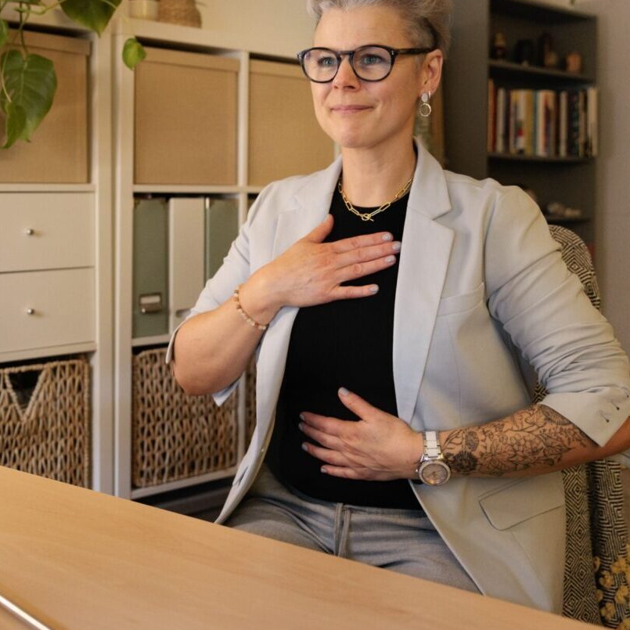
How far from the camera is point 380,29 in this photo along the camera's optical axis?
156 centimetres

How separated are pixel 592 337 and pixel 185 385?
0.71 m

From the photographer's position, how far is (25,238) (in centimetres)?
263

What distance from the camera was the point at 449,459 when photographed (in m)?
1.39

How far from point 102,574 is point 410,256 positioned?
745 millimetres

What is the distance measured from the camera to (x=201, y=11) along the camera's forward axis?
11.3 ft

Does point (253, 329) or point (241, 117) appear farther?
point (241, 117)

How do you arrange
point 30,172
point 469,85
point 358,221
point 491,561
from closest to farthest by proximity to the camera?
point 491,561, point 358,221, point 30,172, point 469,85

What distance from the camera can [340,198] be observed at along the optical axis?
1.70 m

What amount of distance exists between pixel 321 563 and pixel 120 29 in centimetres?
212

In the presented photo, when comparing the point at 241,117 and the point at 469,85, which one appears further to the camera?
the point at 469,85

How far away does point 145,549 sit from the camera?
40.7 inches

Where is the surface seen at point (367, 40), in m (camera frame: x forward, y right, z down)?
(1.56, 0.09, -0.46)

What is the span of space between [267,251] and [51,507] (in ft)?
2.19

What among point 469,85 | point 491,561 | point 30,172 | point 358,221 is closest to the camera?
point 491,561

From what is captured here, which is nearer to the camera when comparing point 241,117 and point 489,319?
point 489,319

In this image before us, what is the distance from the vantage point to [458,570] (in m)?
1.39

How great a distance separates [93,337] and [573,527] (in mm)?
1648

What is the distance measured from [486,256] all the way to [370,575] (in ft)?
2.29

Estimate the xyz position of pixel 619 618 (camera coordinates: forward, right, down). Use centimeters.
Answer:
(161, 52, 51)

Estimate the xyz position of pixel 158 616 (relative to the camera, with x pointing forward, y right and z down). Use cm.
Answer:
(88, -14, 27)

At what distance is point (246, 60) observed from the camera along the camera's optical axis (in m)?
3.06

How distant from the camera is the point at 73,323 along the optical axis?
2765mm
